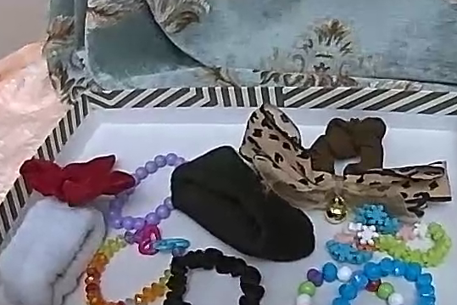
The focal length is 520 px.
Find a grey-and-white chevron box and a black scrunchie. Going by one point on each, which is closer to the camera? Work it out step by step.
Grey-and-white chevron box: pixel (133, 127), depth ~ 44.8 cm
Black scrunchie: pixel (194, 261), depth ~ 32.0 cm
Compare the depths: 32.0 < 44.8
Answer: black scrunchie
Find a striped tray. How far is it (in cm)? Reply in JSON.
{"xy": [341, 100], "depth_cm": 39.6}
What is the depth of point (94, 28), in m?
0.468
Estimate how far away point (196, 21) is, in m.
0.473
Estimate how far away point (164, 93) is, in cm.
42.6
